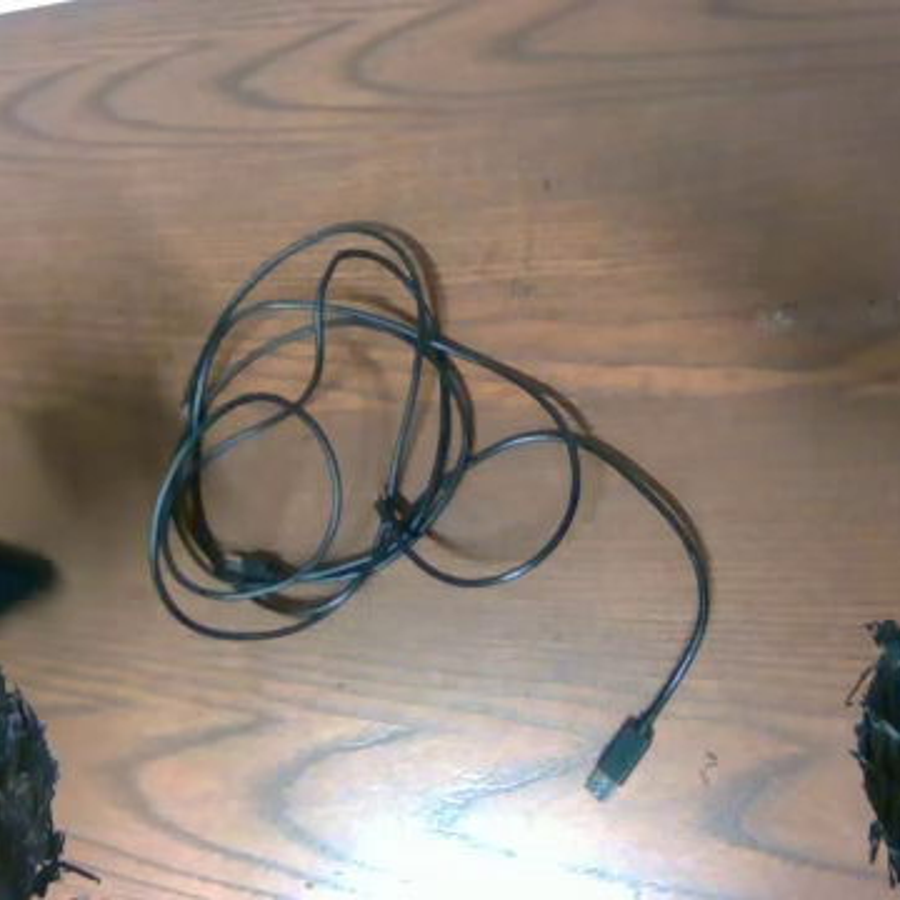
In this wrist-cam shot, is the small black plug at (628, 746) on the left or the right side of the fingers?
Right.

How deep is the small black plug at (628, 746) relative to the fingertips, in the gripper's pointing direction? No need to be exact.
23 centimetres.

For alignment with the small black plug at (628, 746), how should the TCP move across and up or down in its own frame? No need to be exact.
10 centimetres right, then 23 centimetres down.

